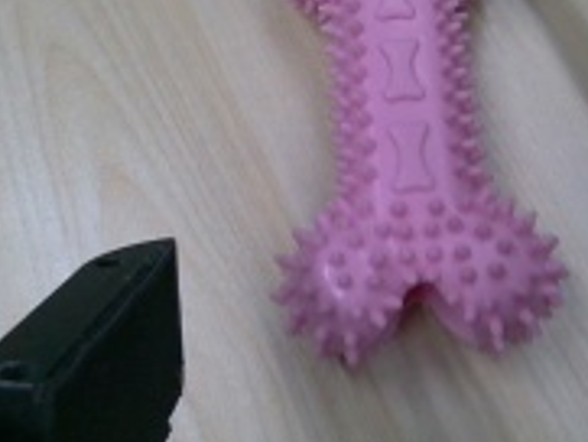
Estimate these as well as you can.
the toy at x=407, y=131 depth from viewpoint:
144 millimetres.
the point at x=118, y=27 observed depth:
199 millimetres.
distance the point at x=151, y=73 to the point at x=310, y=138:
48 millimetres.
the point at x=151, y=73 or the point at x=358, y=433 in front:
The point at x=358, y=433.
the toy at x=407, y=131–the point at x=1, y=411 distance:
99 millimetres.
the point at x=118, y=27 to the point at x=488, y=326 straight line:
130 millimetres.
